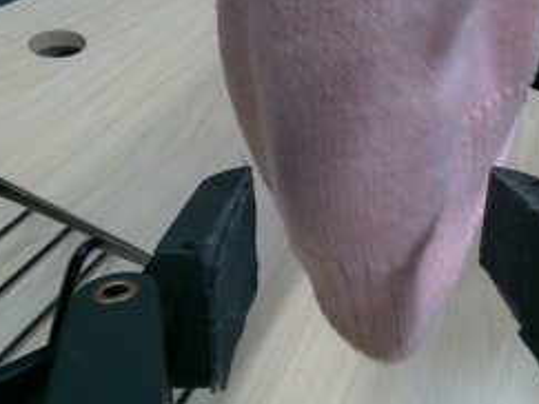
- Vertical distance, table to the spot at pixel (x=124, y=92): 0.0 centimeters
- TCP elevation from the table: 19.9 centimeters
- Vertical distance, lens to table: 28.1 centimeters
